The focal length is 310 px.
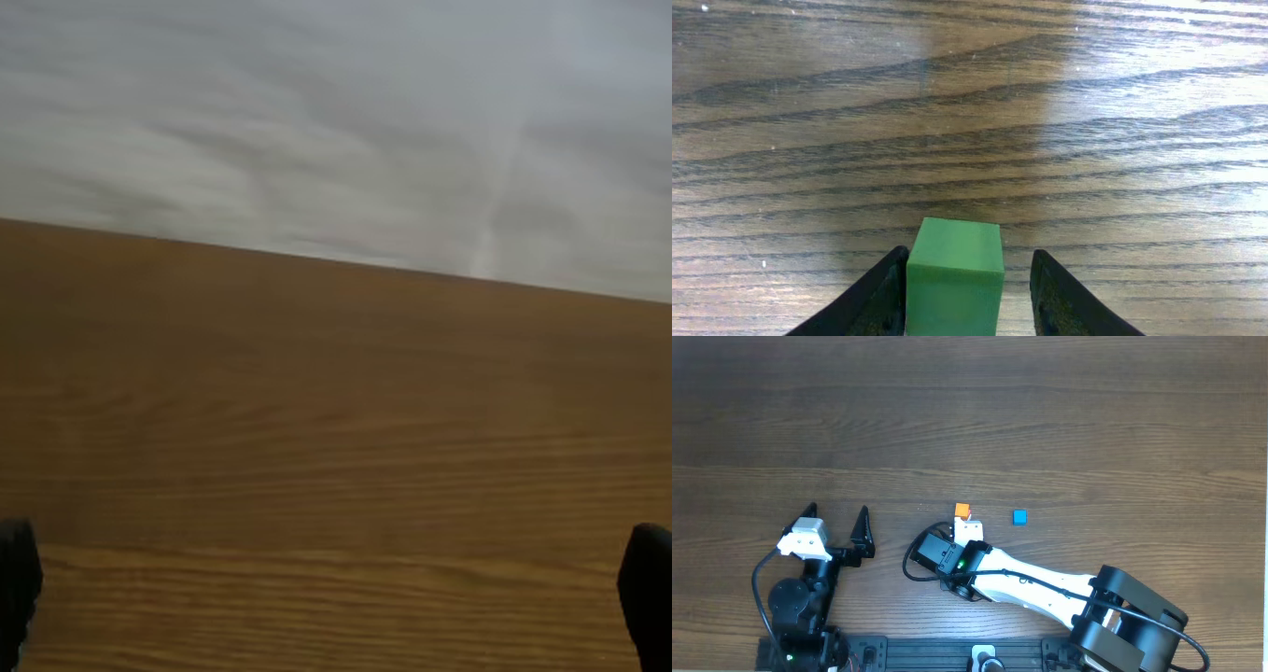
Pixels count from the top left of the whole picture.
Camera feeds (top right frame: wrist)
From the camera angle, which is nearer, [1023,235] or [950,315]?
[950,315]

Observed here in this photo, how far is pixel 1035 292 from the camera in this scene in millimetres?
97

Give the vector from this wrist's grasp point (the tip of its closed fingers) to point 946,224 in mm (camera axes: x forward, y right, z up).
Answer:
(0, -8, 12)

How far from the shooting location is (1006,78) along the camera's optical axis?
89mm

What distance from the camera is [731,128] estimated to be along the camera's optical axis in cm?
9.6

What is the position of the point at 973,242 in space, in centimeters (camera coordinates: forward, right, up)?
(9.1, 0.1, -2.1)

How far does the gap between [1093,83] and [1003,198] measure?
0.146 ft

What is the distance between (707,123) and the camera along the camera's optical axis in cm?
9.6

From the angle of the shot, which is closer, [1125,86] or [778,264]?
[1125,86]

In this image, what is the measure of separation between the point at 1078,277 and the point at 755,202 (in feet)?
0.382

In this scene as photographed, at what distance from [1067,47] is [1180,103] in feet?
0.124

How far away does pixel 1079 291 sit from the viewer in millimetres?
73

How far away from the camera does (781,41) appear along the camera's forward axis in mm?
88

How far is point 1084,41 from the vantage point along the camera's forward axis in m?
0.085

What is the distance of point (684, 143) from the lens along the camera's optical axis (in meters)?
0.098

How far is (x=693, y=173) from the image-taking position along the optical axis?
101 millimetres

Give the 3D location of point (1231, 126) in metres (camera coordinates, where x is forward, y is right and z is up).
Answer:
(0.090, 0.078, 0.014)

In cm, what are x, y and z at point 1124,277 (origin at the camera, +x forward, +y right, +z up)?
(10.8, 5.5, -3.8)

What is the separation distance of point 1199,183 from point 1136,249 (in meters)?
0.029

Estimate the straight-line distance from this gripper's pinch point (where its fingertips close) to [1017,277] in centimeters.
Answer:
2.3

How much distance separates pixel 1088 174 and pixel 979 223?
0.126ft

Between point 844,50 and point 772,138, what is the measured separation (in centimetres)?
3.7

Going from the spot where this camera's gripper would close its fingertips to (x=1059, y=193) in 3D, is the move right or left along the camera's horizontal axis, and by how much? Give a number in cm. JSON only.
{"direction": "right", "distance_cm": 2.9}

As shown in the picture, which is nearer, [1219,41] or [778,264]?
[1219,41]

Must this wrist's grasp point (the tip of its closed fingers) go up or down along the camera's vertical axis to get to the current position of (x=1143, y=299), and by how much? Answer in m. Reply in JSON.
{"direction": "down", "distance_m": 0.018}
